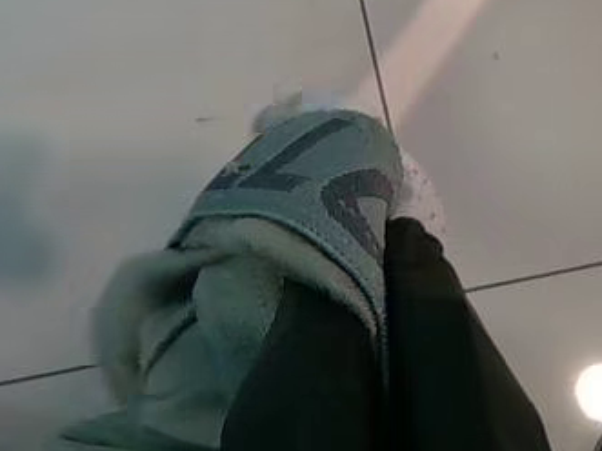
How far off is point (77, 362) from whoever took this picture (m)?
0.672

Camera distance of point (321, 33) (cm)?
72.1

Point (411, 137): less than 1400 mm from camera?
yes

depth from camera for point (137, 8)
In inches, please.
27.9

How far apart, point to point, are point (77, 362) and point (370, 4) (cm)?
43.8

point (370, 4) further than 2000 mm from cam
no

